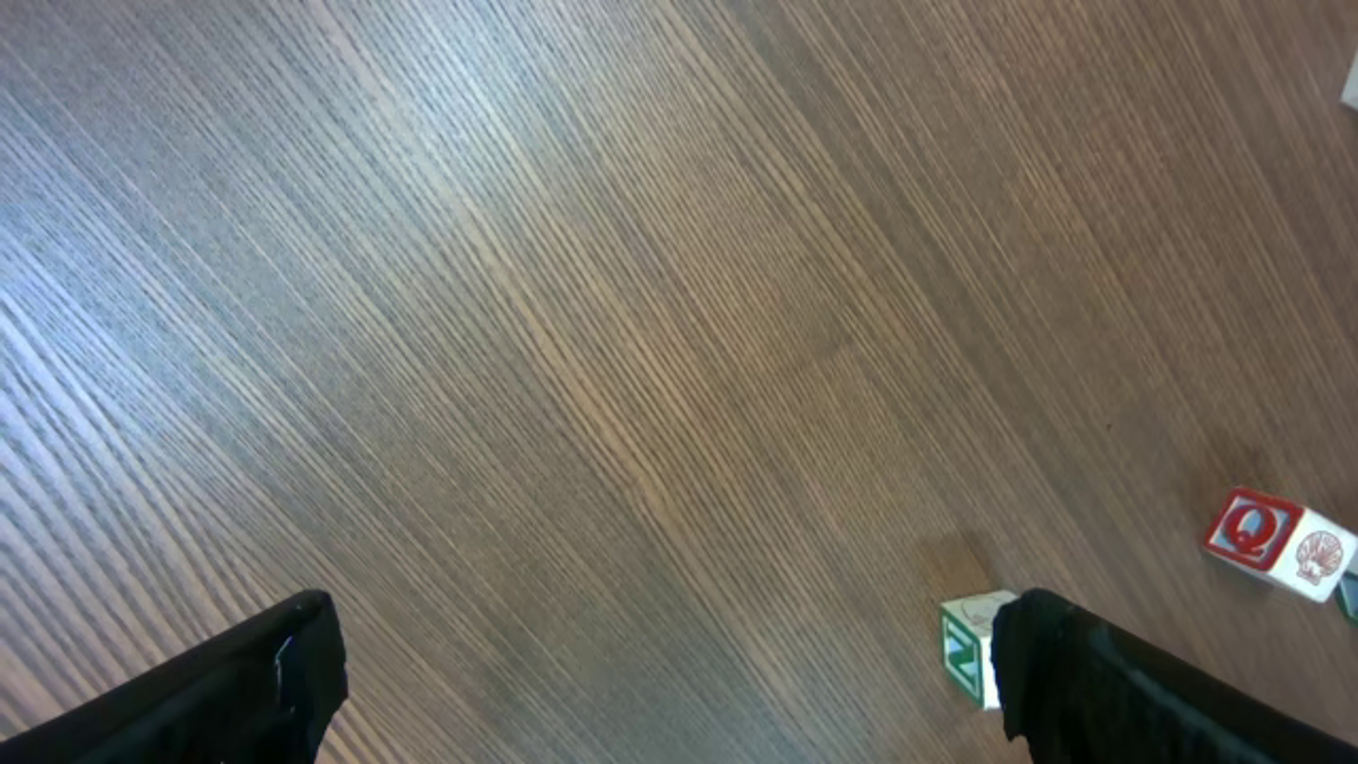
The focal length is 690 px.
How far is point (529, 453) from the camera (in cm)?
24.2
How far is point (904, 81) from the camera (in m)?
0.247
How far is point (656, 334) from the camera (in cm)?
24.4
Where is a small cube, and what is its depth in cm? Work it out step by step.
Pixel: (968, 614)
Endpoints: (964, 689), (979, 595)
Apparent size = √((979 − 964)² + (689 − 595)²) = 95 px
Physical size ≈ 3.6 cm
Distance = focal length × physical size ÷ apparent size = 690 × 3.6 ÷ 95 = 26.1 cm
